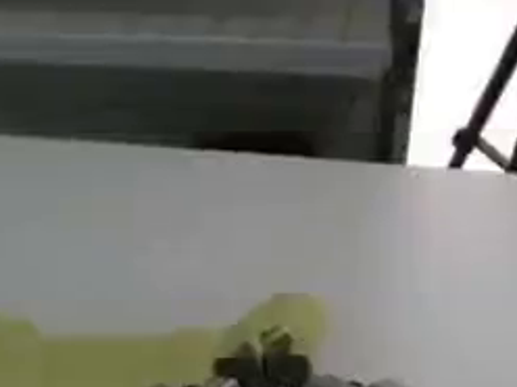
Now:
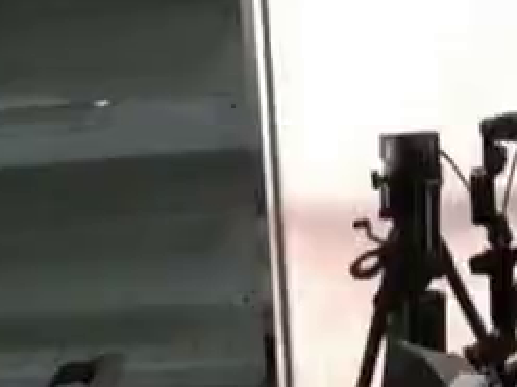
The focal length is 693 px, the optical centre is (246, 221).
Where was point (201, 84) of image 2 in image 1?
out of view
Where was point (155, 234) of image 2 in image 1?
out of view
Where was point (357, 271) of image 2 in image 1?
out of view
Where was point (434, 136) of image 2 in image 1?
out of view
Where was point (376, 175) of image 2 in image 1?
out of view
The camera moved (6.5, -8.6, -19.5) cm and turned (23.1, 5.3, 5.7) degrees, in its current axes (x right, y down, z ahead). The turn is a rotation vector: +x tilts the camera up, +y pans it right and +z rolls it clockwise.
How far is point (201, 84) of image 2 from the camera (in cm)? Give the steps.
Match in image 1: out of view, so can't triangulate
Estimated depth ≈ 141.9 cm
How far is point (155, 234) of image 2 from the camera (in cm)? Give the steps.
Match in image 1: out of view, so can't triangulate
Estimated depth ≈ 140.5 cm
